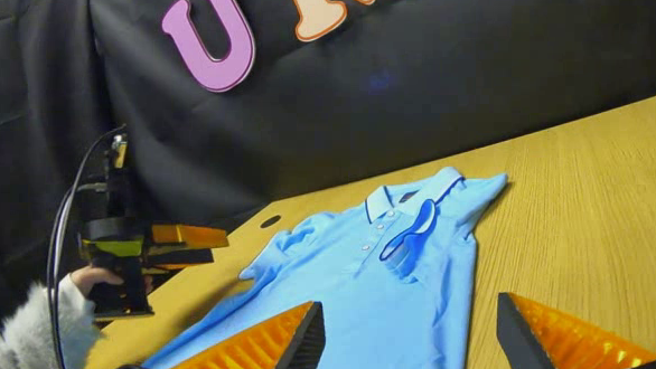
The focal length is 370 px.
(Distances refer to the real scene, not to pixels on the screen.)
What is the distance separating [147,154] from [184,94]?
30.9cm

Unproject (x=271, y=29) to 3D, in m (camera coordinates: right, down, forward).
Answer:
(-0.131, -0.356, 0.676)

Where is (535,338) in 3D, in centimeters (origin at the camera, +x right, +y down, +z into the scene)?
(6.6, 6.2, 9.6)

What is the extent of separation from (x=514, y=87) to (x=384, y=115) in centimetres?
25.1

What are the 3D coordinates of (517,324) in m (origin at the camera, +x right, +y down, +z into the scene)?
(0.065, 0.061, 0.108)

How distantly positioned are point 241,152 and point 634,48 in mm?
876

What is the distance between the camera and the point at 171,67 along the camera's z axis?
0.845 m

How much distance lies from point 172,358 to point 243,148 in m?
0.604

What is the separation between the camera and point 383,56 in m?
0.605

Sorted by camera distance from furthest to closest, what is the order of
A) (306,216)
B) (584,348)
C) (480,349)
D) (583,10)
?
(306,216)
(583,10)
(480,349)
(584,348)

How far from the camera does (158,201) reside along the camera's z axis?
110.8cm

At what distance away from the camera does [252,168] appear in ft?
2.928

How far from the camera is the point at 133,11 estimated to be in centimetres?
82.0

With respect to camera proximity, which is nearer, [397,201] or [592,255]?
[592,255]

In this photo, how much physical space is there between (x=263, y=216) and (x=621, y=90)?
2.707ft

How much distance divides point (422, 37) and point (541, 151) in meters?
0.299

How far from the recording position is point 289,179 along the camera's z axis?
2.836 ft

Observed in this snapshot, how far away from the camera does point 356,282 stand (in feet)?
1.280

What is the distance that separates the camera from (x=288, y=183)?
0.873 metres

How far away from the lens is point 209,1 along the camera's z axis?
70.0 cm

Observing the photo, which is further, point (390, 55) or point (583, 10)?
point (390, 55)

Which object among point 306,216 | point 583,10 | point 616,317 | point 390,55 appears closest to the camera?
point 616,317
